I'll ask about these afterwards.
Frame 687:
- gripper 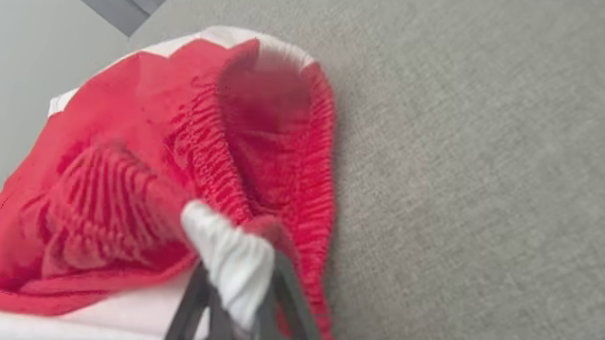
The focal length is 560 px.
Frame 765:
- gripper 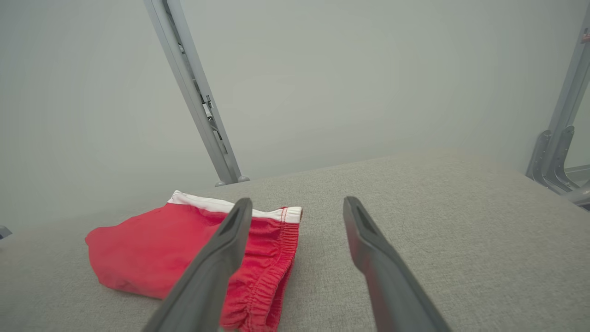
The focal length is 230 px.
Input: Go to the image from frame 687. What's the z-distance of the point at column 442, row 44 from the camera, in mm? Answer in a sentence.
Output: From where the picture was taken, the point at column 442, row 44 is about 190 mm away.
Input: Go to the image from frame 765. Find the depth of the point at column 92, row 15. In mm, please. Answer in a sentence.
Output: The estimated depth of the point at column 92, row 15 from the camera is 519 mm.
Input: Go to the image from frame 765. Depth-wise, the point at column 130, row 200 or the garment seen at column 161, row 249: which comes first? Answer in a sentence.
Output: Between the point at column 130, row 200 and the garment seen at column 161, row 249, the one closer to the camera is the garment seen at column 161, row 249.
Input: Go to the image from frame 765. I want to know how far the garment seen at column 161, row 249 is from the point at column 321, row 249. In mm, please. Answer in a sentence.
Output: Measured in 3D, the distance from the garment seen at column 161, row 249 to the point at column 321, row 249 is 186 mm.
